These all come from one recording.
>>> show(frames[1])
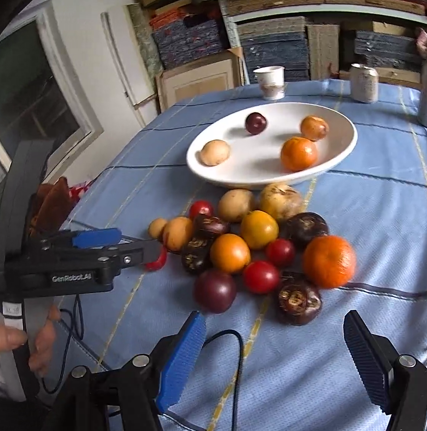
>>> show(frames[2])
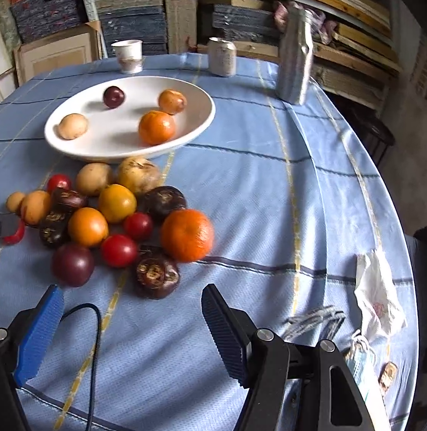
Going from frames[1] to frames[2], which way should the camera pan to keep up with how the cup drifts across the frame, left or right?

left

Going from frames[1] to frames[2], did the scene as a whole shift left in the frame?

yes

